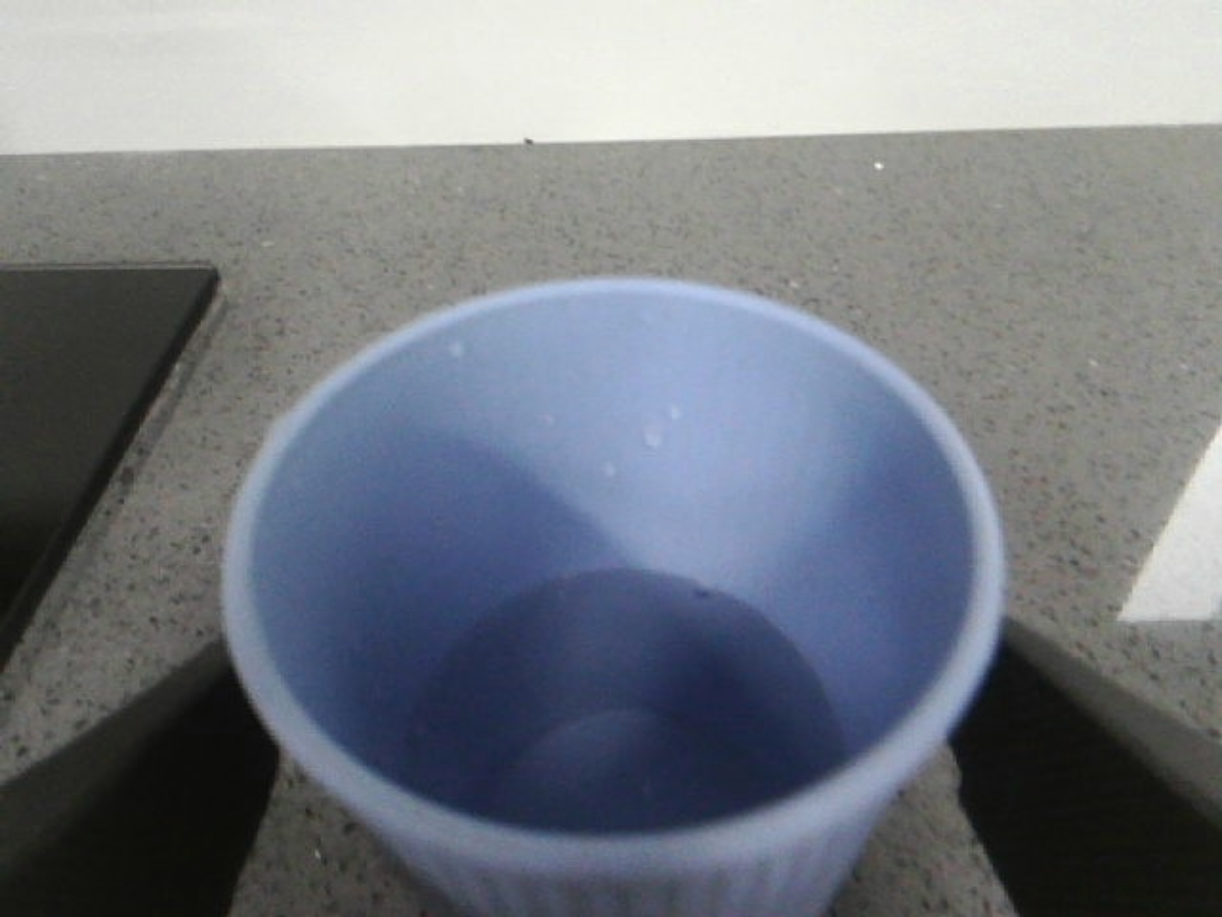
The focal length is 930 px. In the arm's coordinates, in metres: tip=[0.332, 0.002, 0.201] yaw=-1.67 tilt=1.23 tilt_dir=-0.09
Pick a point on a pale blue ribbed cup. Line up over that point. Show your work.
Pale blue ribbed cup: pixel (680, 744)
Spot straight below the gripper: below the picture
Offset right in the picture ≈ 0.009 m
Offset up in the picture ≈ 0.023 m
Picture right, in the arm's axes = (cos(yaw), sin(yaw)) = (cos(-1.67), sin(-1.67)) = (-0.099, -0.995)
Picture up, in the arm's axes = (-sin(yaw), cos(yaw)) = (0.995, -0.099)
Move = offset right × picture right + offset up × picture up = 0.009 × (-0.099, -0.995) + 0.023 × (0.995, -0.099) = (0.022, -0.011) m
Goal = tip + move = (0.332, 0.002) + (0.022, -0.011) = (0.354, -0.009) m
Distance to move = √(0.022² + (-0.011)²) = 0.025 m
Lined up already (within 0.02 m)? 0.025 ≥ 0.02, so no
